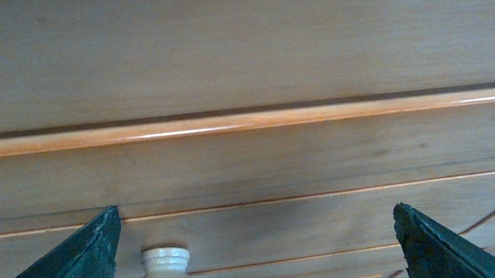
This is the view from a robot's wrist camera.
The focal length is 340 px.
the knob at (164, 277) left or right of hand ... Left
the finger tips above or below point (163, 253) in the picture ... Above
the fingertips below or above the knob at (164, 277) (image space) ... Above
